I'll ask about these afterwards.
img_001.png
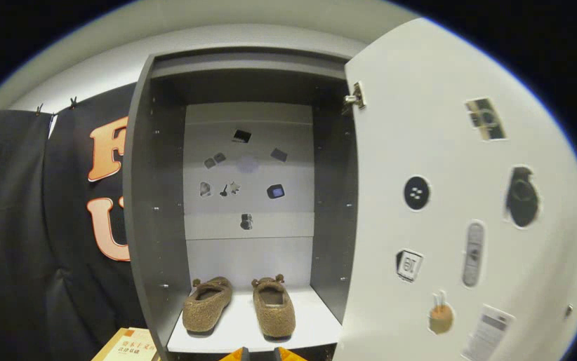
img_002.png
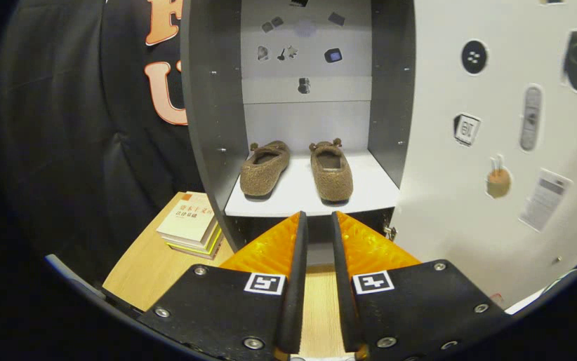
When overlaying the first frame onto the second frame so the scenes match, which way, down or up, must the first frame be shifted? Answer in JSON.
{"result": "up"}

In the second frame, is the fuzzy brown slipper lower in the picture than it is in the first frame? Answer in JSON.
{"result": "no"}

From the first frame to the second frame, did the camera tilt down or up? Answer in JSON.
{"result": "down"}

